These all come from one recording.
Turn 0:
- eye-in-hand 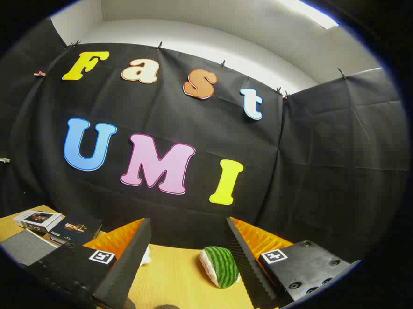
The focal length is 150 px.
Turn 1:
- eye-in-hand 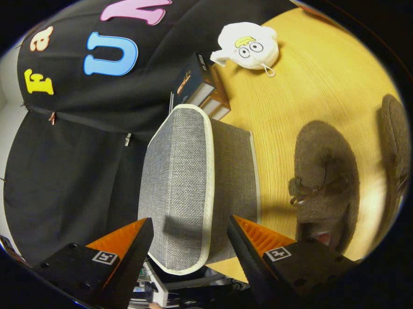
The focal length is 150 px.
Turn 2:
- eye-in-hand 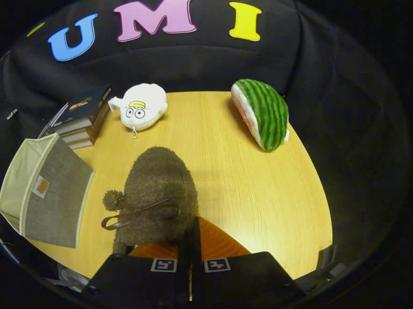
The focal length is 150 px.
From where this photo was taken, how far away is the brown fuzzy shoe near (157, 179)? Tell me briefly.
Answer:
The depth is 13.3 cm.
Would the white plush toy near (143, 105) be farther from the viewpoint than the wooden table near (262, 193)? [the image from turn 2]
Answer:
yep
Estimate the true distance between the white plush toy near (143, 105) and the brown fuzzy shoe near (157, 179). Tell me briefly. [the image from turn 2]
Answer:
About 35.8 cm, straight-line.
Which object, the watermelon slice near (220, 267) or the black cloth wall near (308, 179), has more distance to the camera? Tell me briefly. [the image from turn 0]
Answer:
The black cloth wall is the farther one.
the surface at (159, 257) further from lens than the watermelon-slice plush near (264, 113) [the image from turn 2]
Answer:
nope
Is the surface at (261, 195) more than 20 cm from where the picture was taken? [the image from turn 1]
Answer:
yep
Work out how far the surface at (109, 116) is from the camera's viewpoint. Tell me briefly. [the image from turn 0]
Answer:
I'd say 71.3 cm.
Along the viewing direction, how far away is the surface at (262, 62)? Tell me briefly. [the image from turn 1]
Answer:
About 26.0 cm from the camera.
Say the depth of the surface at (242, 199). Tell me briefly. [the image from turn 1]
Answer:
Roughly 23.3 cm.
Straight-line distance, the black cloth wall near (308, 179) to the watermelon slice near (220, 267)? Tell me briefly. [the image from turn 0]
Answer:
Straight line: 76.8 cm.
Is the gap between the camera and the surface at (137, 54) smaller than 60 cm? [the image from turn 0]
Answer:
nope
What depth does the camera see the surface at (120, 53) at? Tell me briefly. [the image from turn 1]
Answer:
It's roughly 50.7 cm from the lens.
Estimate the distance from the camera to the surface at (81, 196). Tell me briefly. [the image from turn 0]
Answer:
Somewhere near 62.0 cm.
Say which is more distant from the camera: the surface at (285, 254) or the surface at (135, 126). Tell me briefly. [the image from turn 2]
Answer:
Probably the surface at (135, 126).
